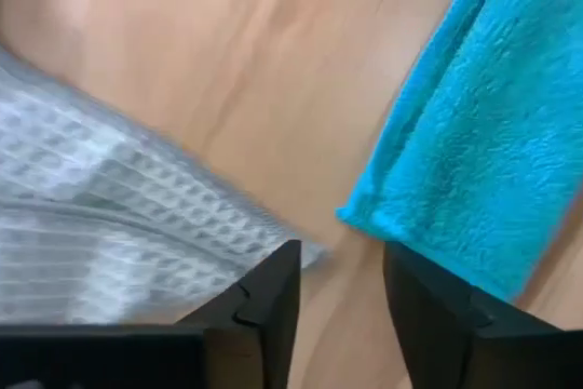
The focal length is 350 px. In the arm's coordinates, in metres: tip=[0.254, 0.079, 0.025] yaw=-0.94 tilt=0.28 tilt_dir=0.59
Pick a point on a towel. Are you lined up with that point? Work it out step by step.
Towel: at (533, 66)
Going straight down, the gripper lands at: (338, 232)
Error right in the image ≈ 0.076 m
Error up in the image ≈ 0.068 m
Image right, in the arm's axes = (cos(yaw), sin(yaw)) = (cos(-0.94), sin(-0.94)) = (0.590, -0.808)
Image up, in the arm's axes = (-sin(yaw), cos(yaw)) = (0.808, 0.590)
Move = error right * image right + error up * image up = 0.076 * (0.590, -0.808) + 0.068 * (0.808, 0.590) = (0.100, -0.021) m
Target = tip + move = (0.254, 0.079) + (0.100, -0.021) = (0.354, 0.058) m
Length of the move = sqrt(0.100^2 + (-0.021)^2) = 0.102 m
Lined up (within 0.02 m)? 0.102 >= 0.02, so no
